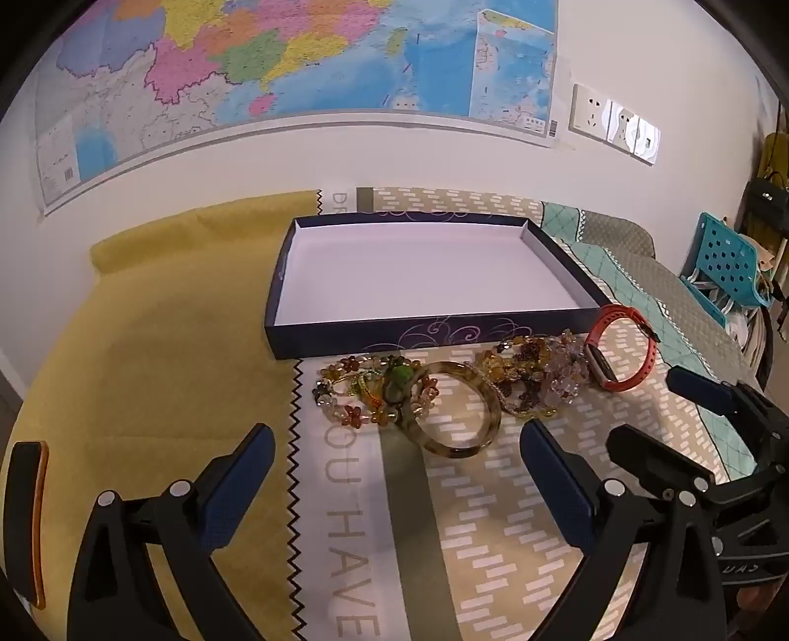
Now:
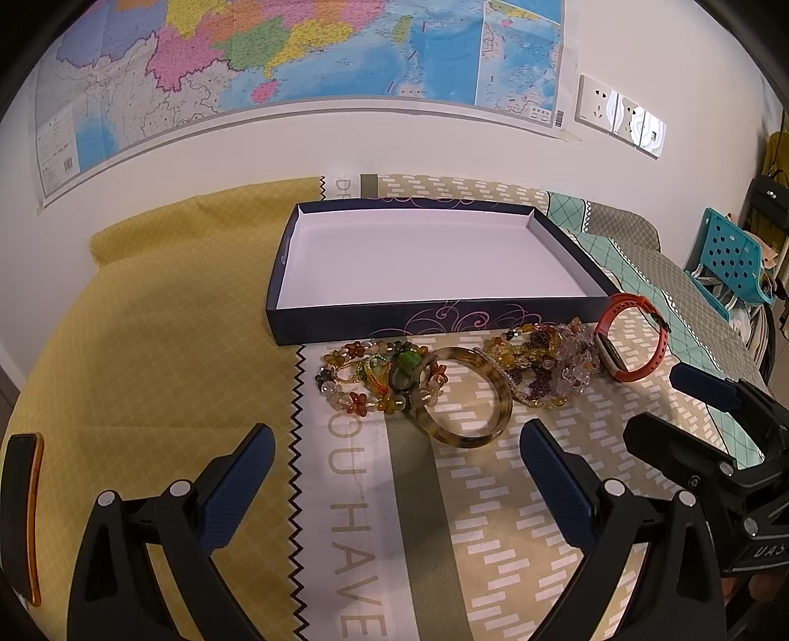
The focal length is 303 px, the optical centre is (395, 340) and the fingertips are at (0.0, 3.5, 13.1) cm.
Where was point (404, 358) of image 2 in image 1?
[397, 372]
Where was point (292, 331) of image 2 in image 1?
[289, 346]
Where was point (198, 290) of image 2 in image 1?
[198, 304]
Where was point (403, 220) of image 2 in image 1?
[398, 234]
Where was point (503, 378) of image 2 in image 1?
[492, 391]
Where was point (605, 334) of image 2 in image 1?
[596, 344]
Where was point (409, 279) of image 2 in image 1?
[403, 294]
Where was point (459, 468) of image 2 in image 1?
[449, 477]
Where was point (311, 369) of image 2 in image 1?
[308, 383]
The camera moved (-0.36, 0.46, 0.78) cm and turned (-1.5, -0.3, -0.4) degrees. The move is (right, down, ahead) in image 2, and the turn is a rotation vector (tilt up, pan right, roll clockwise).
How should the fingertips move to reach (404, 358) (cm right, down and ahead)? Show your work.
Same point in image 1: (397, 372)
Lens distortion: small
Without the rotation = (397, 372) rotated by (1.5, 0.3, 0.4) degrees = (398, 364)
Shift in x = 398 − 404 = -6 px, too small to triangulate
Depth ≈ 18.6 cm
Right of the camera = (x − centre x) × depth ÷ focal length = (404 − 395) × 18.6 ÷ 303 = 0.6 cm
Down from the camera = (y − centre y) × depth ÷ focal length = (358 − 340) × 18.6 ÷ 303 = 1.1 cm
From the fingertips = (right, down, depth) − fingertips = (0.6, 1.1, 18.6) − (0.0, 3.5, 13.1) = (0.6, -2.4, 5.5) cm
Between the fingers? no
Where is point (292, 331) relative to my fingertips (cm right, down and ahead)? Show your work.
Same point in image 1: (289, 346)
Lens distortion: small
Without the rotation = (289, 346) rotated by (1.5, 0.3, 0.4) degrees = (291, 337)
Shift in y = 337 − 331 = 6 px, too small to triangulate
Depth ≈ 19.1 cm
Right of the camera ≈ -6.7 cm
Down from the camera ≈ -0.6 cm
From the fingertips = (right, down, depth) − fingertips = (-6.7, -0.6, 19.1) − (0.0, 3.5, 13.1) = (-6.7, -4.1, 6.0) cm
Between the fingers? no
